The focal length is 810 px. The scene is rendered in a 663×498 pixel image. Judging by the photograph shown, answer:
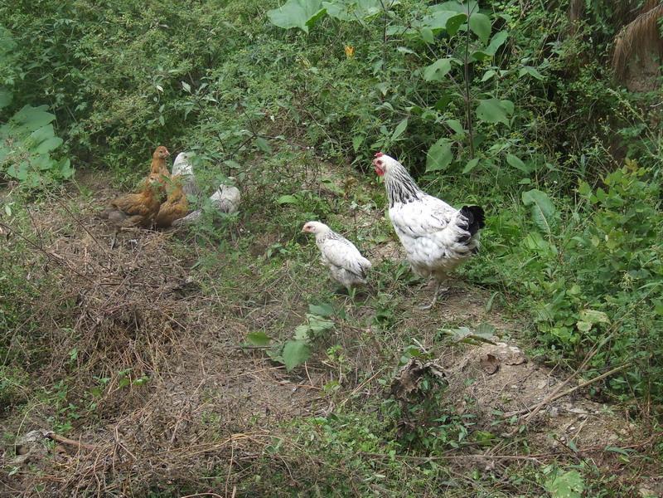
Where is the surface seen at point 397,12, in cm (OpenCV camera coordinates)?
(71, -253, 862)

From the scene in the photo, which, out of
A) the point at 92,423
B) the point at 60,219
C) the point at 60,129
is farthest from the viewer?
the point at 60,129

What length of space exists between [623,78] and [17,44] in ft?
21.7

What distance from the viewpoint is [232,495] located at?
177 inches

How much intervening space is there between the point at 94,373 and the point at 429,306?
268 cm

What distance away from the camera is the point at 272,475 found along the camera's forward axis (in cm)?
459

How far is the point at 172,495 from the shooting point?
15.1ft

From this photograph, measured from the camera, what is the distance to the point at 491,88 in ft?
27.2

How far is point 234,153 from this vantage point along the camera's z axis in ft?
25.9

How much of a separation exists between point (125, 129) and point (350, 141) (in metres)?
2.44

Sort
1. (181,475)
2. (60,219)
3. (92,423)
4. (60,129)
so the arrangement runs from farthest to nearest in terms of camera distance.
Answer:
(60,129) → (60,219) → (92,423) → (181,475)

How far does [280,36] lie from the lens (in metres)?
9.70

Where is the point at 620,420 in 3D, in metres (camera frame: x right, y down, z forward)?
(1.87, 1.11, 5.22)

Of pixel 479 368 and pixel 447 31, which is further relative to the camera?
pixel 447 31

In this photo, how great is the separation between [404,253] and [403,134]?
160 centimetres

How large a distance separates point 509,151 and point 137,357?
13.4 ft

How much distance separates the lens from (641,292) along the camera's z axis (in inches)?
222

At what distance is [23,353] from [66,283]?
0.64 meters

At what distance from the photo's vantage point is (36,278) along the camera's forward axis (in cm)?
648

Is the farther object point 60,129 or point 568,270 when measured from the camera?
point 60,129

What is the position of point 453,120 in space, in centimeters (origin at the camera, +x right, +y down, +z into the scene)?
(118, -124, 777)

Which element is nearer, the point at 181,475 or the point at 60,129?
the point at 181,475

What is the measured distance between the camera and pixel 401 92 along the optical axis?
835cm
